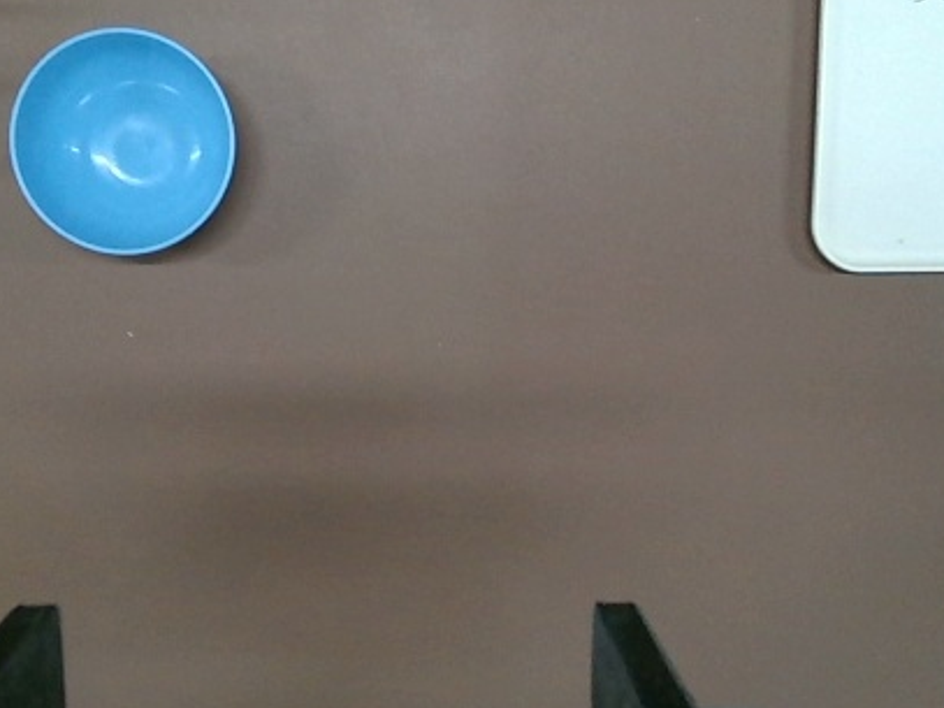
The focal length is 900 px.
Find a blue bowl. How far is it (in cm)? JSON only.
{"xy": [119, 126], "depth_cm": 56.9}
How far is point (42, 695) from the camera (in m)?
0.142
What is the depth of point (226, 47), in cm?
58.0
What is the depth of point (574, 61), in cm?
58.6
